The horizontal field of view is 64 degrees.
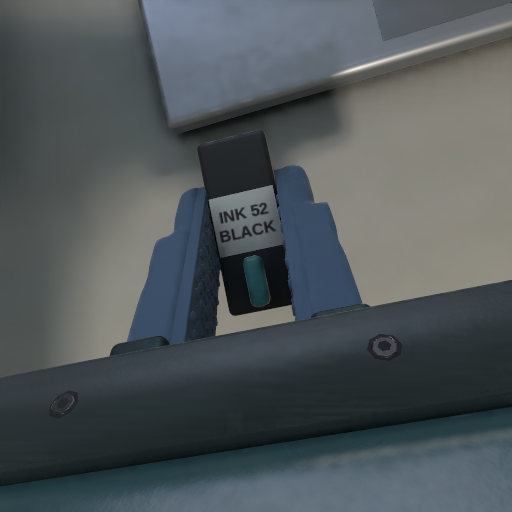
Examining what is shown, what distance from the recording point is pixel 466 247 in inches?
9.13

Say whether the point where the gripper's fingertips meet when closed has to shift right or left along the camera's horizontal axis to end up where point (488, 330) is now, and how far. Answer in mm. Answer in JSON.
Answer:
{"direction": "right", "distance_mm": 36}

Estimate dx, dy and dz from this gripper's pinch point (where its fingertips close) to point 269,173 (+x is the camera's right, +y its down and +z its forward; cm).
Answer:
(0.8, -0.7, -1.5)

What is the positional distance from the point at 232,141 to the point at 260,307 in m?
0.056

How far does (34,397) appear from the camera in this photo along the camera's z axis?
0.068m

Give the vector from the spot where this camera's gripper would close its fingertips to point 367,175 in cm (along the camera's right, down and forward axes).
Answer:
(6.9, -2.7, 8.9)

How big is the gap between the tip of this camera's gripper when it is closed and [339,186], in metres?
0.107

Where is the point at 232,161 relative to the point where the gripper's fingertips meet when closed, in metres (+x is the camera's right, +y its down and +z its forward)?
(-0.005, -0.011, -0.014)

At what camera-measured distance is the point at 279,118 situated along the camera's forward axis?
0.815 ft

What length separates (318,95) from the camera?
246 millimetres

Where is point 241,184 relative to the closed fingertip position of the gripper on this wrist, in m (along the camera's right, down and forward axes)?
(-0.002, -0.004, -0.014)

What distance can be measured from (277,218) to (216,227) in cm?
2.1

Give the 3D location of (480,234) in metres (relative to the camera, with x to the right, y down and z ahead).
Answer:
(0.127, -0.012, 0.231)

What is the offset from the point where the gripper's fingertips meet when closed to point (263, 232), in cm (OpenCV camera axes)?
(0.6, 1.3, -1.6)

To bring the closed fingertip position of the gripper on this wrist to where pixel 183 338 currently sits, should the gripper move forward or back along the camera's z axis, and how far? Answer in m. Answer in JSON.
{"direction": "back", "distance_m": 0.062}

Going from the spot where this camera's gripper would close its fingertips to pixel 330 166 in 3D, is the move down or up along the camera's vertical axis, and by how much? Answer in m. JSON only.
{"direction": "up", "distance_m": 0.033}

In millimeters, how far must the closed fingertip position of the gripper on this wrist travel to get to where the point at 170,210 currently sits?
115

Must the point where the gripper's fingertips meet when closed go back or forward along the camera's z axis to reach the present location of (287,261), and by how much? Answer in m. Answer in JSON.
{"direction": "back", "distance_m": 0.048}

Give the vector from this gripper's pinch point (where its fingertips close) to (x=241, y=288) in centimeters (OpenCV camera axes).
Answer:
(-0.1, 3.1, -1.6)
